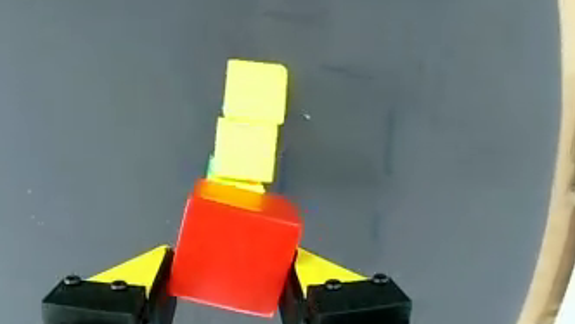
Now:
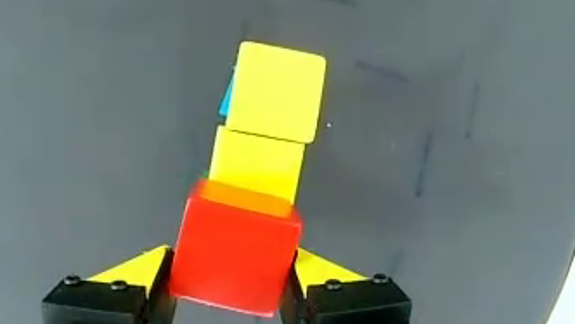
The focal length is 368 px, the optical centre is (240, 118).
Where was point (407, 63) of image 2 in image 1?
[370, 67]
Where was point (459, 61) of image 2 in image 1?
[415, 61]
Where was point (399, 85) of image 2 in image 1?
[364, 85]
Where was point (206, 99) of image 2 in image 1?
[217, 108]
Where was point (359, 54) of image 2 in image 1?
[330, 64]
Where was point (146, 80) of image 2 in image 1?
[170, 96]
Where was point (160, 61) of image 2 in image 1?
[179, 81]
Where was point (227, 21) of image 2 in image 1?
[228, 48]
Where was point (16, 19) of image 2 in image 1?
[61, 55]
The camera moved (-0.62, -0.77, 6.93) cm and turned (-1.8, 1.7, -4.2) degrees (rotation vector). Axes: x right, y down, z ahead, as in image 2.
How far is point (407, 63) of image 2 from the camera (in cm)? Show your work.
In image 1: (370, 67)
Lens distortion: too large to triangulate
Estimated depth ≈ 21.1 cm
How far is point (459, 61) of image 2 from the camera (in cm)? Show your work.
In image 1: (415, 61)
Lens distortion: too large to triangulate
Estimated depth ≈ 21.2 cm
